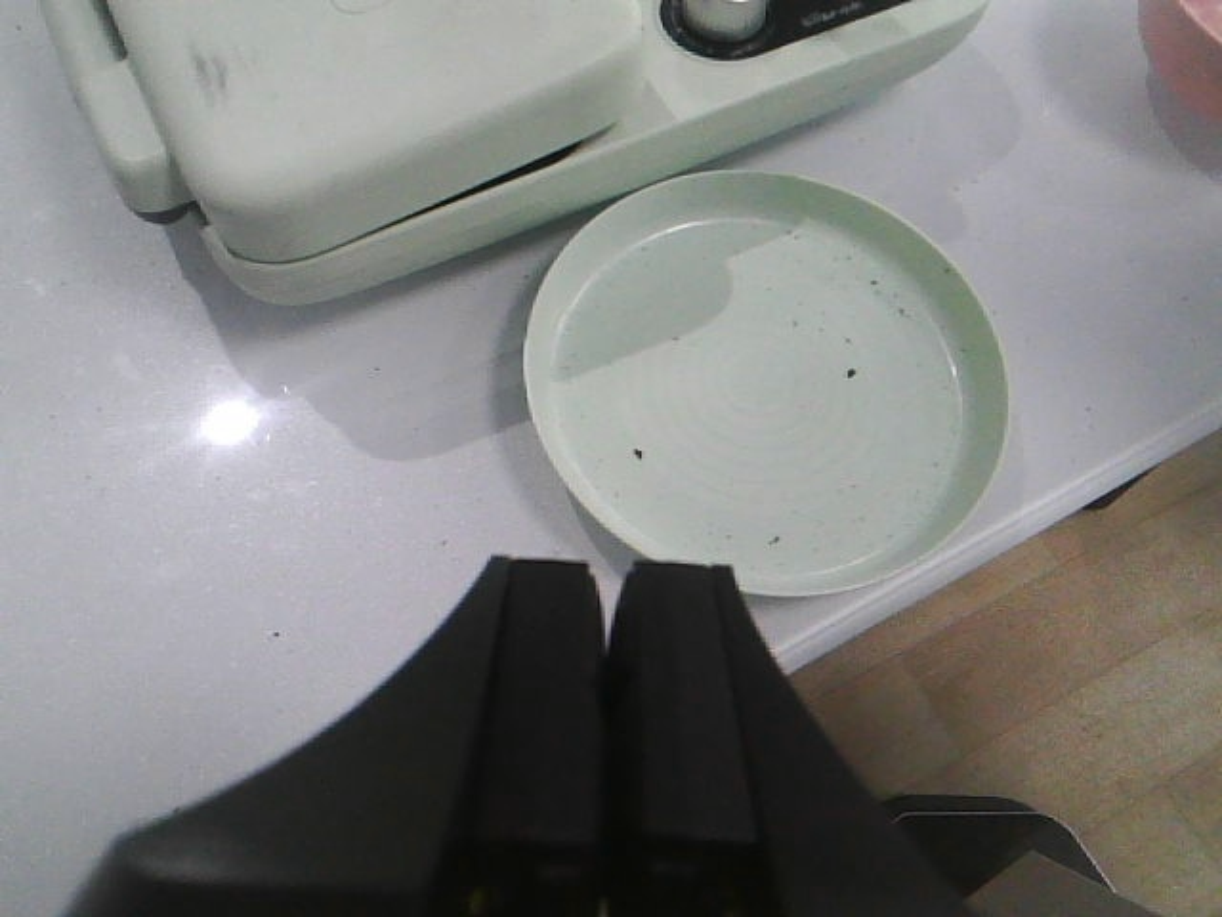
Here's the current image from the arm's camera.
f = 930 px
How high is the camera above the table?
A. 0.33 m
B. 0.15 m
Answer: A
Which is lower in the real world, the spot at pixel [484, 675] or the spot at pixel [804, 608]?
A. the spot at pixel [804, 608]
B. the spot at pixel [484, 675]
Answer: A
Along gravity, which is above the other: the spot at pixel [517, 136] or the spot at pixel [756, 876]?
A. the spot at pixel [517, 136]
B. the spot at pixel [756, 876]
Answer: B
